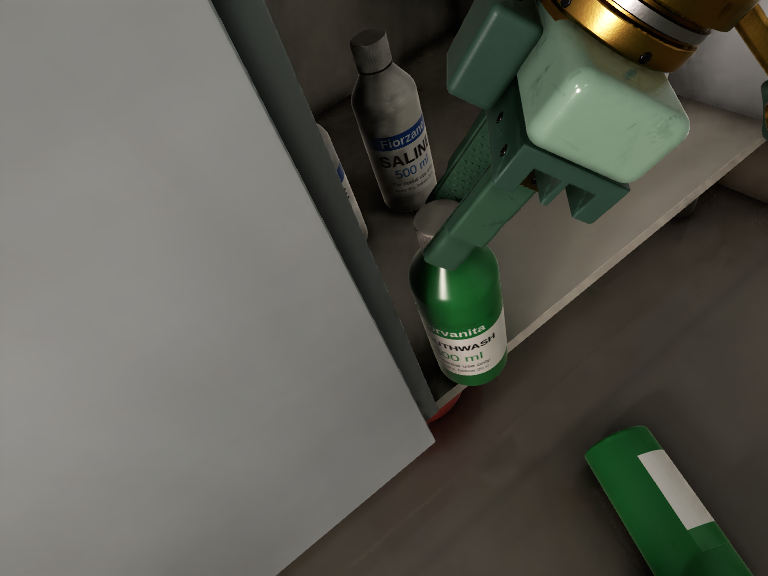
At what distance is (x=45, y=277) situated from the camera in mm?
128

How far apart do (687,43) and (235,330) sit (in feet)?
0.63

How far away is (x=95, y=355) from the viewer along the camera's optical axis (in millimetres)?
152

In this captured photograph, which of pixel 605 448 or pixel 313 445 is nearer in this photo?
pixel 313 445

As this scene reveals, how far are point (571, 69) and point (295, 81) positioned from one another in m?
0.09

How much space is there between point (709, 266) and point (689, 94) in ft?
0.67

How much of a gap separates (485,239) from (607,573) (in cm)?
32.8

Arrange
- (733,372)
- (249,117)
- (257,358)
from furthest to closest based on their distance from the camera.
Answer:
(733,372), (257,358), (249,117)

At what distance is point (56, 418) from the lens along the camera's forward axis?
0.16 m

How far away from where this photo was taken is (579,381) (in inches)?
18.45

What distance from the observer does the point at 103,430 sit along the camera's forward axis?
0.17 meters

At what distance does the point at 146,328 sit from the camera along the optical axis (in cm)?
15.7

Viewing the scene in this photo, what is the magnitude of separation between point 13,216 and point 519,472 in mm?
437

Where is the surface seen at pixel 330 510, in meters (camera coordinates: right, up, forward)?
(-0.040, -0.168, 0.336)

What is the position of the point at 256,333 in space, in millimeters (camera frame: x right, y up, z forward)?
(-54, -19, 188)

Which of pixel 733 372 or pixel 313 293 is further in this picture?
pixel 733 372

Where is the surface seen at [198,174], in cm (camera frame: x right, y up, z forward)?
(-5.7, 3.5, 13.6)

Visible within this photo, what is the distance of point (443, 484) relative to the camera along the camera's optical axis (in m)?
0.44

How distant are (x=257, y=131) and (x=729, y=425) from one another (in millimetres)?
483

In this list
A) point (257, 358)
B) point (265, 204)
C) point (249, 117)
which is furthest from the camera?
point (257, 358)

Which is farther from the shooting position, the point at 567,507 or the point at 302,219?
the point at 567,507

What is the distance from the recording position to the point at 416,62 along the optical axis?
745 millimetres

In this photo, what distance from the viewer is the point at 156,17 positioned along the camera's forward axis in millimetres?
109
